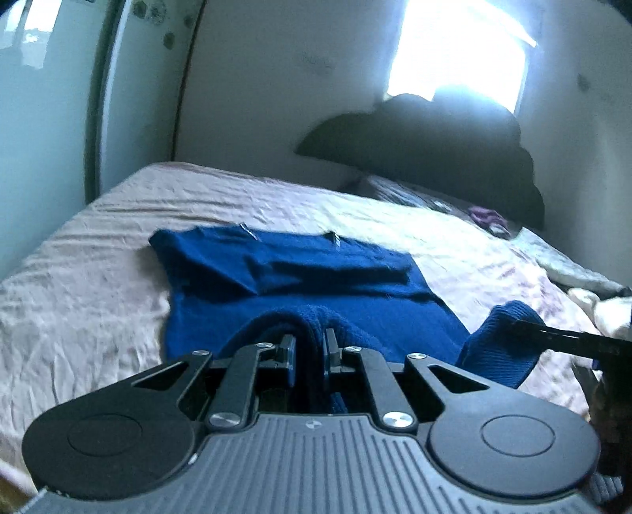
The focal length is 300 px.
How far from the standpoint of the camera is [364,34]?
132.1 centimetres

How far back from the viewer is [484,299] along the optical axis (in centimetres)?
52.8

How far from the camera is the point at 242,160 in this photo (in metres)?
1.638

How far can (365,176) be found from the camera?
1579mm

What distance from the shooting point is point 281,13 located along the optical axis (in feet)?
3.987

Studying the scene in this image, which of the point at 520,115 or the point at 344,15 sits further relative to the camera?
the point at 520,115

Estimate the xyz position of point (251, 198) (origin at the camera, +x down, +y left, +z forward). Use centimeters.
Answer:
(-16.3, 14.8, 69.5)

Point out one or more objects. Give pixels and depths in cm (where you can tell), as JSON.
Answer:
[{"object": "blue knit garment", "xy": [300, 277], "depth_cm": 41.8}, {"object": "bright window", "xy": [462, 51]}, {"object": "pink bedsheet", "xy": [99, 253], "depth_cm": 35.2}, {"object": "dark headboard", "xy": [435, 150], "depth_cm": 166.8}]

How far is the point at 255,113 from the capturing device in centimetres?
150.9

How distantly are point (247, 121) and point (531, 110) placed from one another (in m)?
2.103

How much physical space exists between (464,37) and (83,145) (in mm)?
2248

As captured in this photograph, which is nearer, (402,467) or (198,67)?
(402,467)

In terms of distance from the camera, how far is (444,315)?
1.452ft

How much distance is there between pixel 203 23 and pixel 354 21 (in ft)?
2.891

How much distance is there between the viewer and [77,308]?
257 mm

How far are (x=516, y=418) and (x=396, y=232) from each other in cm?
72.7

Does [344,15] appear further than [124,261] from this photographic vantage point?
Yes

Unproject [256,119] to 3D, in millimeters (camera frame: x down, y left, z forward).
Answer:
(-833, 318, 1528)
